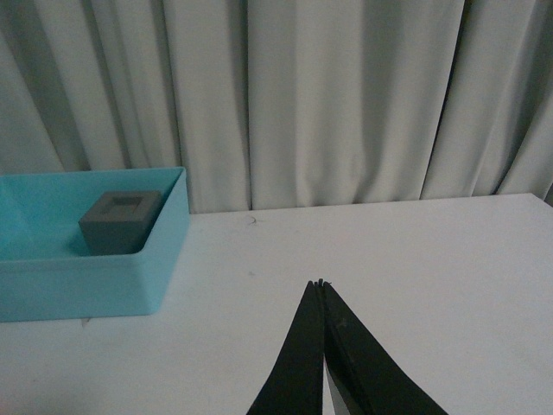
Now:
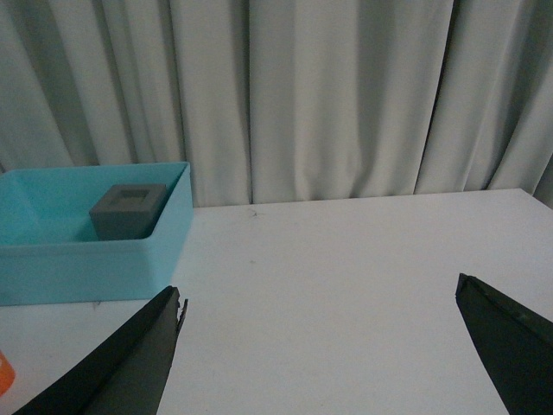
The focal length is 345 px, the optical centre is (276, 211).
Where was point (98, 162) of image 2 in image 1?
[89, 166]
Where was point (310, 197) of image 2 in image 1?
[312, 203]
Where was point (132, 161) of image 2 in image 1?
[125, 165]
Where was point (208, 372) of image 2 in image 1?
[204, 398]
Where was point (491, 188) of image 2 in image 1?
[501, 192]
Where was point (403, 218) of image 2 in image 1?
[410, 224]
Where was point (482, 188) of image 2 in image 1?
[492, 191]
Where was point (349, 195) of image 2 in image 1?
[352, 201]
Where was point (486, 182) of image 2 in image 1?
[496, 185]
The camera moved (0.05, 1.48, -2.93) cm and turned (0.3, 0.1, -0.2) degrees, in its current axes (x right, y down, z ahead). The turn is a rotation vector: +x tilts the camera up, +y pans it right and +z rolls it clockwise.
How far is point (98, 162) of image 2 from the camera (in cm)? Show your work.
Same point in image 1: (89, 166)
Lens distortion: small
Corrected for the turn = (89, 166) rotated by (-0.3, -0.1, 0.2) degrees = (89, 167)
Shift in x = 89 - 98 = -9 px, too small to triangulate
Depth by eye: about 59.4 cm
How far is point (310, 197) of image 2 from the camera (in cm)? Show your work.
Same point in image 1: (312, 203)
Lens distortion: small
Corrected for the turn = (312, 203) rotated by (-0.3, -0.1, 0.2) degrees = (311, 205)
Shift in y = 205 - 197 = 8 px, too small to triangulate
Depth by eye: about 67.5 cm
